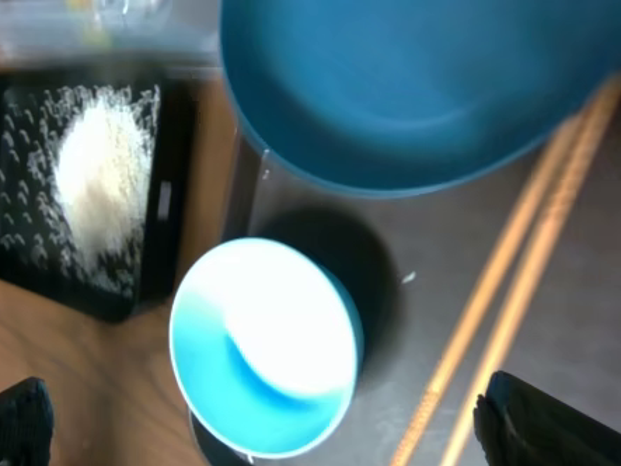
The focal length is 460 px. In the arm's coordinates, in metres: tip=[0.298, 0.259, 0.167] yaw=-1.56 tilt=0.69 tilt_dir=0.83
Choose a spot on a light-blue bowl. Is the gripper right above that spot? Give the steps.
Light-blue bowl: at (264, 324)
Where the gripper would land: (428, 321)
Offset right in the image ≈ -0.103 m
Offset up in the image ≈ -0.010 m
Image right, in the arm's axes = (cos(yaw), sin(yaw)) = (cos(-1.56), sin(-1.56)) = (0.011, -1.000)
Image up, in the arm's axes = (-sin(yaw), cos(yaw)) = (1.000, 0.011)
Move = offset right · image right + offset up · image up = -0.103 · (0.011, -1.000) + (-0.010) · (1.000, 0.011) = (-0.011, 0.103) m
Goal = tip + move = (0.298, 0.259) + (-0.011, 0.103) = (0.287, 0.362) m
Length of the move = √((-0.011)² + 0.103²) = 0.104 m
Lined up (within 0.02 m)? 0.104 ≥ 0.02, so no
